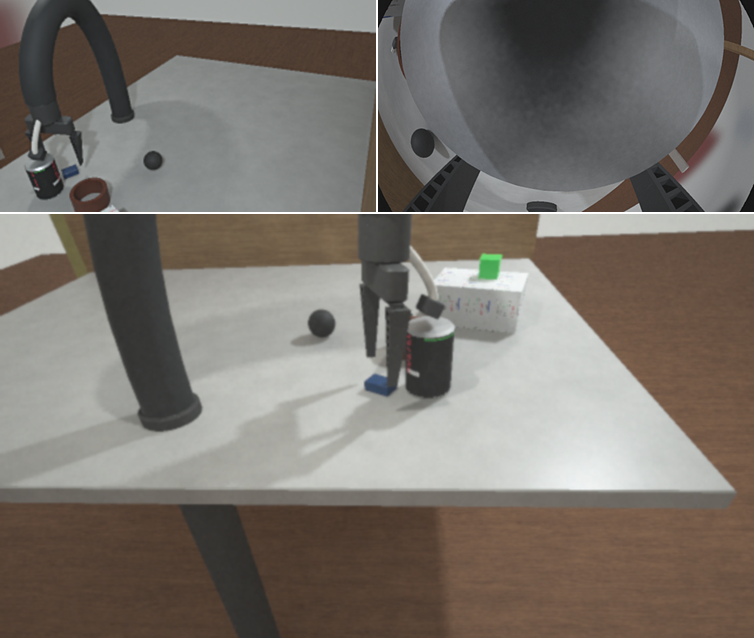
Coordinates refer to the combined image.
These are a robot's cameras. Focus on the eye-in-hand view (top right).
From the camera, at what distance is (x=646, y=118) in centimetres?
1.6

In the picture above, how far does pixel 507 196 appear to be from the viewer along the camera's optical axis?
253 millimetres

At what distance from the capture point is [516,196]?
0.830 feet

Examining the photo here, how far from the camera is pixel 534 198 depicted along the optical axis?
0.258 m

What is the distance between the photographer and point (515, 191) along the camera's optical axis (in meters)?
0.236

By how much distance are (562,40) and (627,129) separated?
14 millimetres

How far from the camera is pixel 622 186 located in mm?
1977

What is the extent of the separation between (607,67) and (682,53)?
0.50 inches

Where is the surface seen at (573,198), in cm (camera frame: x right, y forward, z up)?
(2.1, 27.0, -24.3)

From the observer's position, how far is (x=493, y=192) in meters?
0.243

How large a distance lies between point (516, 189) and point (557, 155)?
0.984 feet

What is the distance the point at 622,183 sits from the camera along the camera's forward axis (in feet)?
6.278

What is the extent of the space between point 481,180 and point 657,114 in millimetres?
342

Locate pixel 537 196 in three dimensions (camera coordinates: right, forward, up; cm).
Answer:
(-7.1, 25.0, -22.1)
